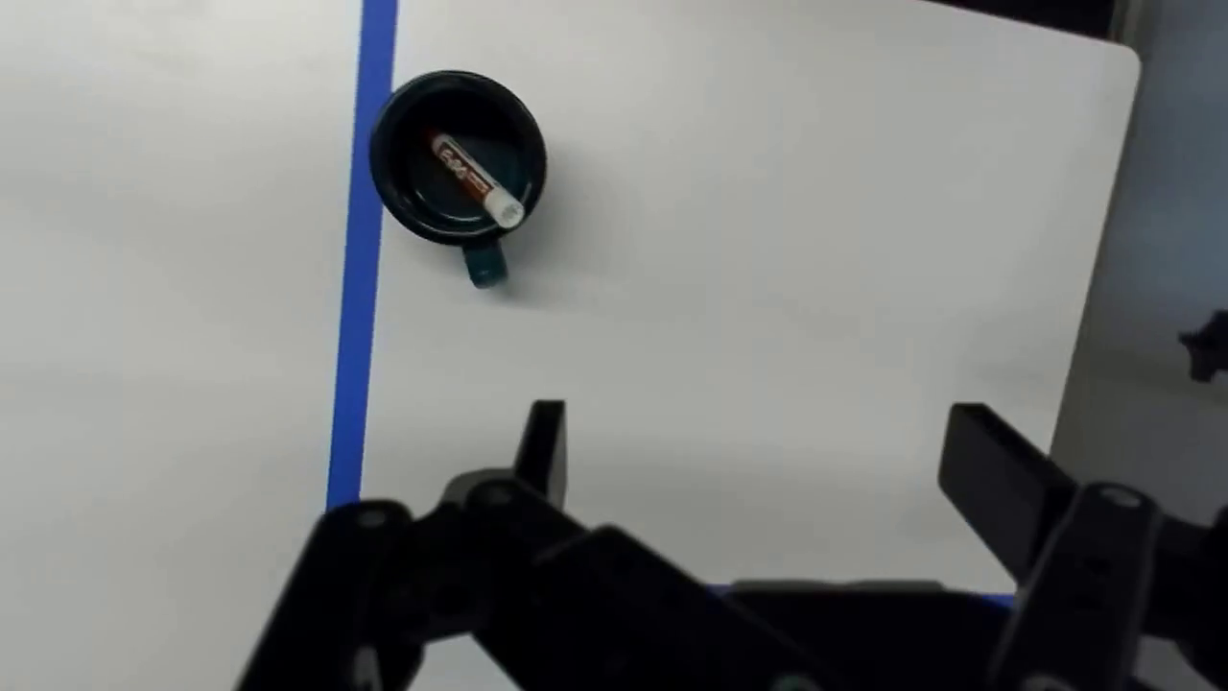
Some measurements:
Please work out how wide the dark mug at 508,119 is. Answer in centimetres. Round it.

11 centimetres

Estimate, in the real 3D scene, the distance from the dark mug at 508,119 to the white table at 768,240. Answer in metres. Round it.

0.24 metres

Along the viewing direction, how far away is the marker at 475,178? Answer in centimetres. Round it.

43 centimetres

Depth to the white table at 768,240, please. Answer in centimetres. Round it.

57 centimetres

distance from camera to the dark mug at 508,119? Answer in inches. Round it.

17 inches

